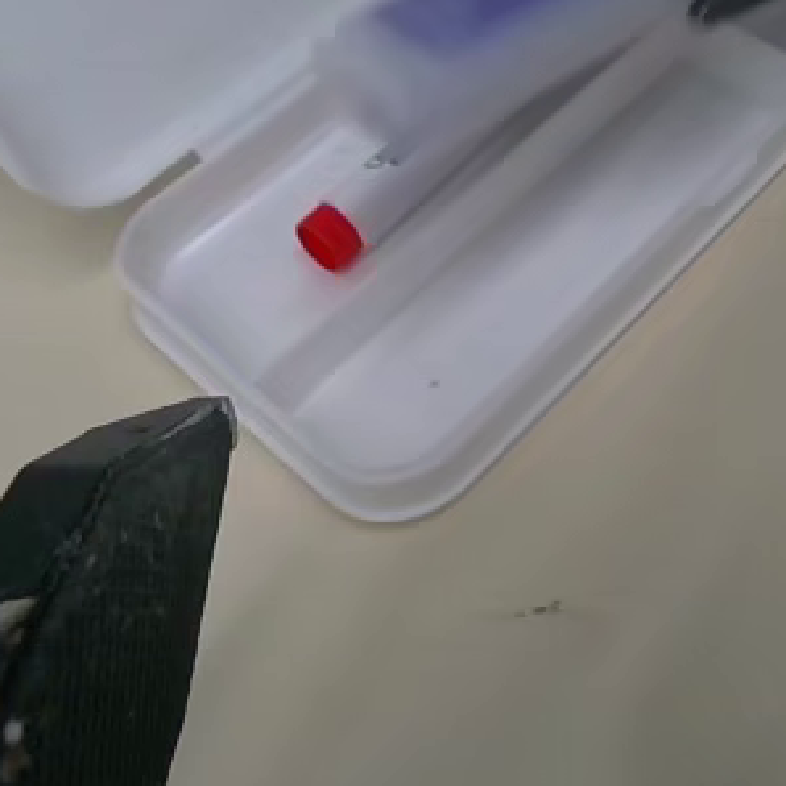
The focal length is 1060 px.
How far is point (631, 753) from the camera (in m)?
0.17
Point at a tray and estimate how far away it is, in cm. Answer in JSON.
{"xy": [425, 346], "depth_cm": 20.8}
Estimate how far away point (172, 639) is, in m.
0.08
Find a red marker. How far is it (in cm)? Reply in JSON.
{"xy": [336, 233], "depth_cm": 21.2}
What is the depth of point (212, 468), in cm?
9.5
